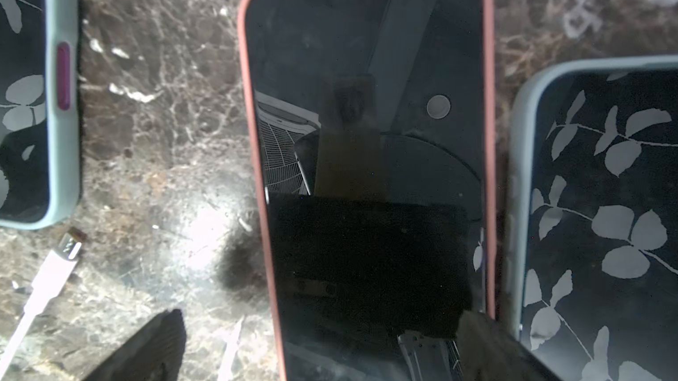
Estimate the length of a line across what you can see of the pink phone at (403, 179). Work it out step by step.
Actual span ≈ 7.6 cm
Endpoints: (256, 192), (494, 172)
Apparent span = √((494 − 256)² + (192 − 172)²) = 239 px
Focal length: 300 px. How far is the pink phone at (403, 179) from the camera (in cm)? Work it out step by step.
Depth = focal length × actual span ÷ apparent span = 300 × 7.6 ÷ 239 = 9.5 cm
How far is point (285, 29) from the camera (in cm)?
9.1
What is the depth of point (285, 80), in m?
0.09
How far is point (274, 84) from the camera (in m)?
0.09
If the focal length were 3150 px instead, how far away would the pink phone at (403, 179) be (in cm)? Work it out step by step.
Depth = focal length × actual span ÷ apparent span = 3150 × 7.6 ÷ 239 = 100.2 cm
